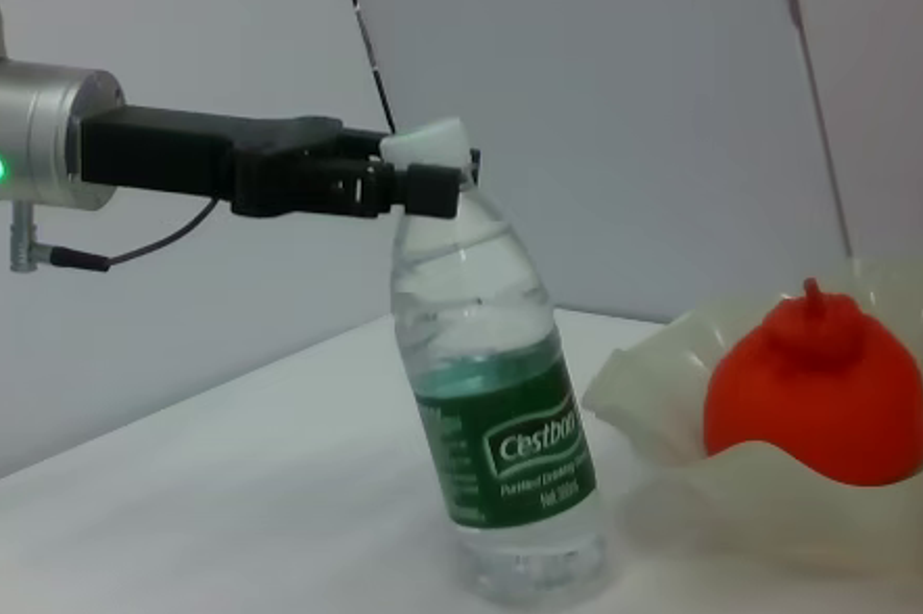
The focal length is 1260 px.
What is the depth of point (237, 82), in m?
0.890
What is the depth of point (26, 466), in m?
0.842
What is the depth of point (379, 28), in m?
0.917
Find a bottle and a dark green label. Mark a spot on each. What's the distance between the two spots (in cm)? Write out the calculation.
Bottle: pixel (475, 316), depth ≈ 45.0 cm
Dark green label: pixel (502, 420), depth ≈ 45.2 cm
Gap in the image plane ≈ 3.9 cm
Depth gap = 45.2 − 45.0 = 0.2 cm
Distance = √(gap in the image plane² + depth gap²) = √(3.9² + 0.2²) = 3.9 cm
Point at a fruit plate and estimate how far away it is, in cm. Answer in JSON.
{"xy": [779, 510], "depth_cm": 43.8}
